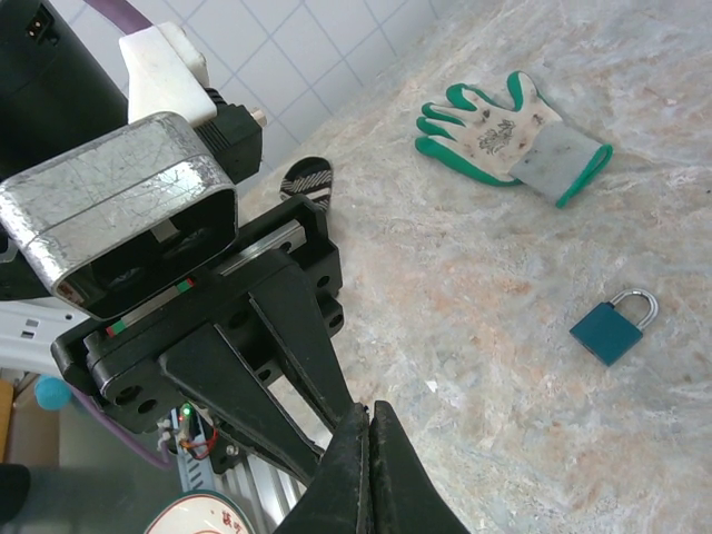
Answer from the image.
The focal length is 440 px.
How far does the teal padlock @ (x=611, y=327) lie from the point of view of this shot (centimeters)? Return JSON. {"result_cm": 32.6}
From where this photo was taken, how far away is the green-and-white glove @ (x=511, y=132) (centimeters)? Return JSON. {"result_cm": 44.9}
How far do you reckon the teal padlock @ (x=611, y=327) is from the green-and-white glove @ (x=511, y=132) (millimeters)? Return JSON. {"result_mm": 224}
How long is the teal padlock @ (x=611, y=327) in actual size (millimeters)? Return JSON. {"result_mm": 65}
